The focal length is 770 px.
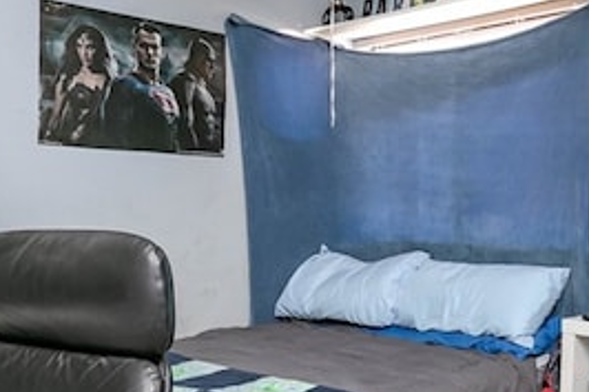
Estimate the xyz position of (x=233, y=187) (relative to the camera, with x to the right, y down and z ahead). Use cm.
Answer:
(-28, -4, 371)

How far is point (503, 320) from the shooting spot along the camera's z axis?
2.87m

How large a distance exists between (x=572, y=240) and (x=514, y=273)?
28 cm

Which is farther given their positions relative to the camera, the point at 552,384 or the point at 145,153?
the point at 145,153

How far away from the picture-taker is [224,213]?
12.1ft

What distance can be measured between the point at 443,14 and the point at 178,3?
1.18 m

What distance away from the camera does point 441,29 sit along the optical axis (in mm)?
3658

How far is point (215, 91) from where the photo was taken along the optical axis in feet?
11.9

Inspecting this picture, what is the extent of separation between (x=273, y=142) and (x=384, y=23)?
78 cm

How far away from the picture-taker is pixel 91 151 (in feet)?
10.6

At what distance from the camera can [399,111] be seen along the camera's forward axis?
12.2 feet

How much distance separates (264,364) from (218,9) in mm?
1761

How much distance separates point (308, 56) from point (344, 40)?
0.22 meters

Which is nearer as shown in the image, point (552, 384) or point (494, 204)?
point (552, 384)

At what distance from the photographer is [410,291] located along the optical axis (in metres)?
3.25

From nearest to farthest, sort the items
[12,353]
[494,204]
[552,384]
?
[12,353]
[552,384]
[494,204]

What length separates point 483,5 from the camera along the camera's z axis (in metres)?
3.27

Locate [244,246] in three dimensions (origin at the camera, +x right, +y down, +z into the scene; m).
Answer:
(-0.23, 0.25, 3.74)

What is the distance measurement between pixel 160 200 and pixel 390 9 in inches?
58.7

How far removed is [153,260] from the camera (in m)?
1.33

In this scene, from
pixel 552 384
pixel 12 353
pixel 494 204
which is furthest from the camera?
pixel 494 204

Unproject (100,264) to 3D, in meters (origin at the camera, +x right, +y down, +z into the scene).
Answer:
(-0.33, 0.12, 1.37)

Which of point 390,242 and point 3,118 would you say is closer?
point 3,118
